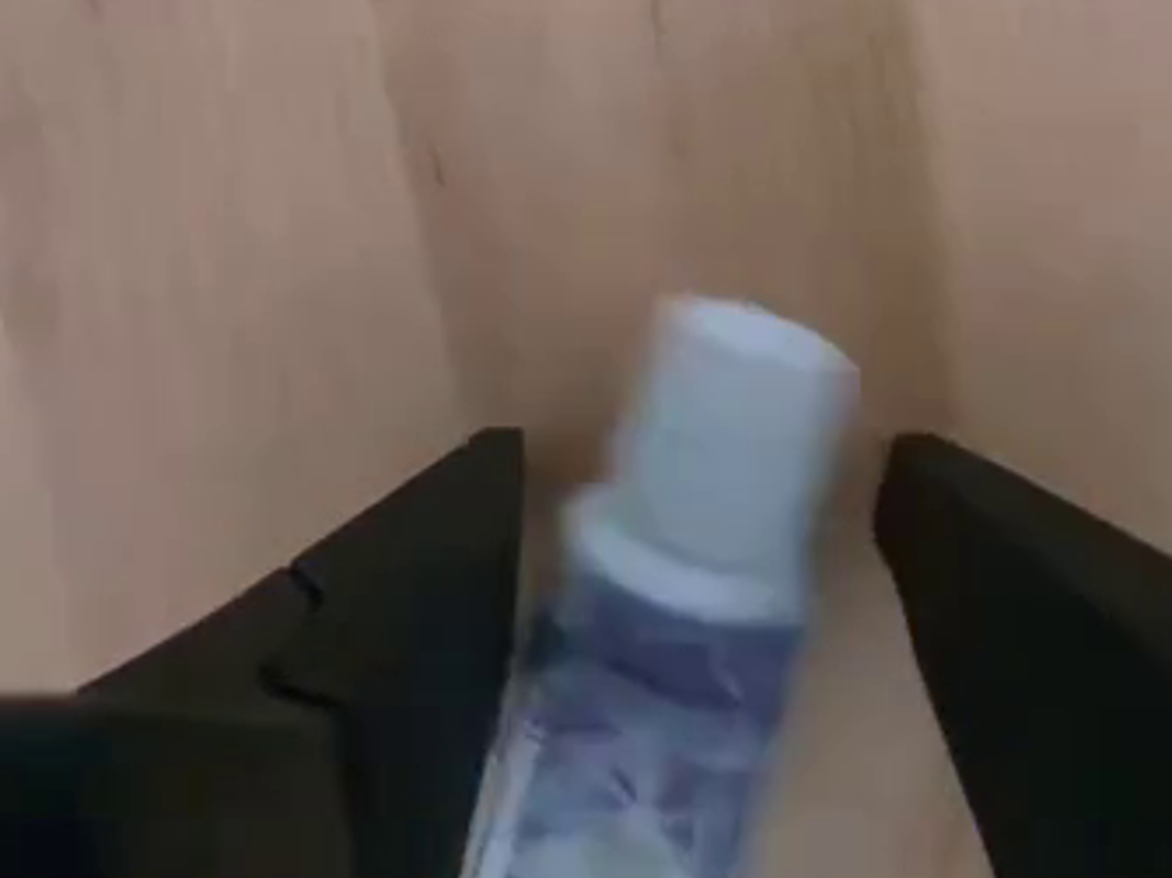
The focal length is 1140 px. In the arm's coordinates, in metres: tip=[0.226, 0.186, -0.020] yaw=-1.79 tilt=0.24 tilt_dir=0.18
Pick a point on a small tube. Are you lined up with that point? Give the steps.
Small tube: at (690, 536)
Going straight down, the gripper lands at: (737, 471)
Gap right in the picture: about -0.004 m
Gap up in the picture: about 0.000 m
Picture right, in the arm's axes = (cos(yaw), sin(yaw)) = (cos(-1.79), sin(-1.79)) = (-0.217, -0.976)
Picture up, in the arm's axes = (-sin(yaw), cos(yaw)) = (0.976, -0.217)
Move = gap right * picture right + gap up * picture up = -0.004 * (-0.217, -0.976) + 0.000 * (0.976, -0.217) = (0.001, 0.004) m
Goal = tip + move = (0.226, 0.186) + (0.001, 0.004) = (0.227, 0.190) m
Distance to move = sqrt(0.001^2 + 0.004^2) = 0.004 m
Lined up (within 0.02 m)? 0.004 < 0.02, so yes
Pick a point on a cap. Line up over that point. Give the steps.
Cap: at (725, 397)
Going straight down, the gripper lands at: (737, 471)
Gap right in the picture: about -0.001 m
Gap up in the picture: about 0.011 m
Picture right, in the arm's axes = (cos(yaw), sin(yaw)) = (cos(-1.79), sin(-1.79)) = (-0.217, -0.976)
Picture up, in the arm's axes = (-sin(yaw), cos(yaw)) = (0.976, -0.217)
Move = gap right * picture right + gap up * picture up = -0.001 * (-0.217, -0.976) + 0.011 * (0.976, -0.217) = (0.011, -0.001) m
Goal = tip + move = (0.226, 0.186) + (0.011, -0.001) = (0.237, 0.185) m
Distance to move = sqrt(0.011^2 + (-0.001)^2) = 0.011 m
Already lined up (within 0.02 m)? 0.011 < 0.02, so yes
